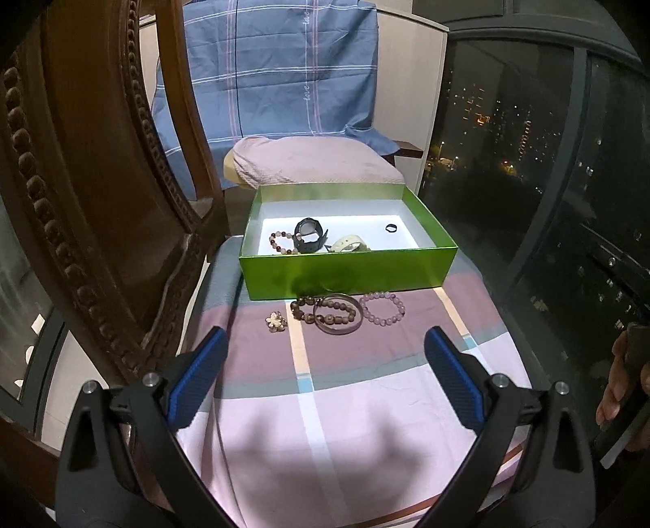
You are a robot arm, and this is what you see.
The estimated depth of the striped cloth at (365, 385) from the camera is 9.0 inches.
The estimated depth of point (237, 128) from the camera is 32.9 inches.
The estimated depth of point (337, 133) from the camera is 37.7 inches.
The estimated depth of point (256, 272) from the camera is 11.1 inches.
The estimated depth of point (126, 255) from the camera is 5.6 inches.
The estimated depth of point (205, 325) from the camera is 9.5 inches.
